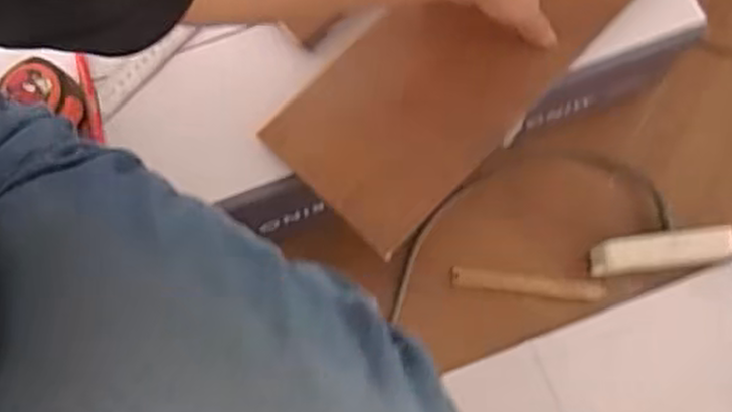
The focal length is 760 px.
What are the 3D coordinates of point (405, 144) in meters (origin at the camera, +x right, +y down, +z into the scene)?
(0.033, -0.051, 0.627)

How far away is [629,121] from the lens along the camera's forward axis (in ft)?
2.745

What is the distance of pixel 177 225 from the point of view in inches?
15.16

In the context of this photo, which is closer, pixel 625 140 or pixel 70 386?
pixel 70 386

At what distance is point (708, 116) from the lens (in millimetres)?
831

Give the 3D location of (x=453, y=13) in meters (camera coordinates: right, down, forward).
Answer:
(0.077, -0.169, 0.663)

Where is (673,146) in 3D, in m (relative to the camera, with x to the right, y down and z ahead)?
(0.338, -0.066, 0.834)

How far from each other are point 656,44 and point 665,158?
0.177 m

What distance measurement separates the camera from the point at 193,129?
663 mm

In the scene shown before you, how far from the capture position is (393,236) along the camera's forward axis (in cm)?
62.4

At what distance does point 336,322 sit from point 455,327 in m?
0.453

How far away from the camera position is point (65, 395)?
323 millimetres

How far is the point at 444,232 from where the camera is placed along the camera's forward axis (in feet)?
2.579

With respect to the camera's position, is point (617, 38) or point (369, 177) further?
point (617, 38)

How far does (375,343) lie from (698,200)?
2.001ft

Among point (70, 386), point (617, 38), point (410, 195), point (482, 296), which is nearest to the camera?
point (70, 386)

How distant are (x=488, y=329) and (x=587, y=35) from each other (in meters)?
0.306

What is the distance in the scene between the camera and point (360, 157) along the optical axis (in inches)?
24.77

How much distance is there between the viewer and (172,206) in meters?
0.407

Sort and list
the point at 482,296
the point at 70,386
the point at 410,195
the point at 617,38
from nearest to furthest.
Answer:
the point at 70,386
the point at 410,195
the point at 617,38
the point at 482,296

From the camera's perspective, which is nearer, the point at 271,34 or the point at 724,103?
the point at 271,34

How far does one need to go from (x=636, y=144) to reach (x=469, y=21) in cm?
28.7

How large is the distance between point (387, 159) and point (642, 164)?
0.357 meters
